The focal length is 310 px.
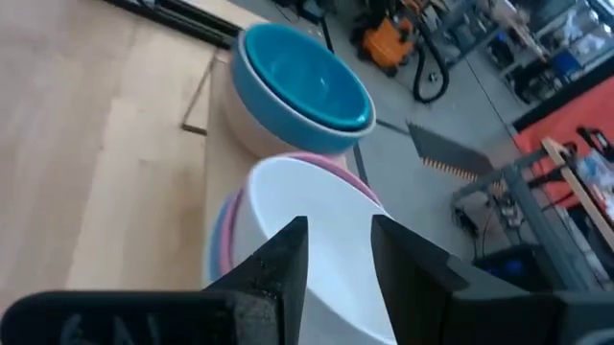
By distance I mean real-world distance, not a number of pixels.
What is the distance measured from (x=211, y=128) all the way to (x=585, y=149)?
2.739 meters

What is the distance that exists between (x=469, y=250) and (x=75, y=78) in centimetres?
260.4

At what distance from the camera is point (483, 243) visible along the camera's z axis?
246.8cm

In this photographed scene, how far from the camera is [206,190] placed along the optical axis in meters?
0.301

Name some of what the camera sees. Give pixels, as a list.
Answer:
- white bowl (287, 220)

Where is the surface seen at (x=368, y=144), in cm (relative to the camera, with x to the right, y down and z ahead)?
(47.0, -23.7, 240.1)

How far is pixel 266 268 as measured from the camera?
0.066 m

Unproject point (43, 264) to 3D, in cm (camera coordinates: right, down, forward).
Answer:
(-27.3, 9.2, 31.8)

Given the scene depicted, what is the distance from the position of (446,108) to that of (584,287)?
7.771ft

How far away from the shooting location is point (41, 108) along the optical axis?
39.2 cm

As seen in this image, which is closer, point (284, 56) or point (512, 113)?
point (284, 56)

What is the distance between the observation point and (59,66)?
434mm

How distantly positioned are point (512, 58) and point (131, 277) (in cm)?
664.6

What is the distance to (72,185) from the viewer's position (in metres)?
0.368

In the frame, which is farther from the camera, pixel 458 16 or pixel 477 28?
pixel 477 28

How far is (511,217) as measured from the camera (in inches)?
94.78

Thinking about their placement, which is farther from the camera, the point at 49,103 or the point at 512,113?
the point at 512,113

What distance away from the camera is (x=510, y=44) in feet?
17.708
